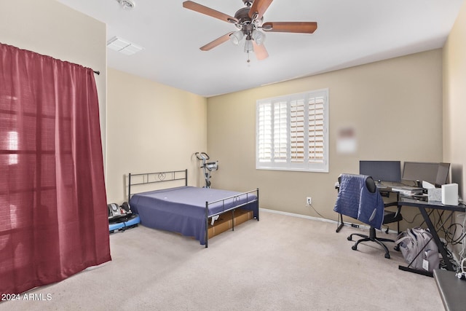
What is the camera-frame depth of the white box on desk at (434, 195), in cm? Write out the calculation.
Opposite edges: (427, 195), (441, 195)
Real size across the line of sight: about 15.3 cm
Size in the image = 441 - 427 = 14 px
Focal length: about 220 px
Distance = focal length * real size / size in the image = 220 * 15.3 / 14 = 240.4 cm
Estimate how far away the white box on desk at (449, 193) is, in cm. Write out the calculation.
Opposite edges: (449, 183), (449, 205)
Real size across the line of sight: about 22.1 cm
Size in the image = 205 - 183 = 22 px
Distance = focal length * real size / size in the image = 220 * 22.1 / 22 = 221.0 cm
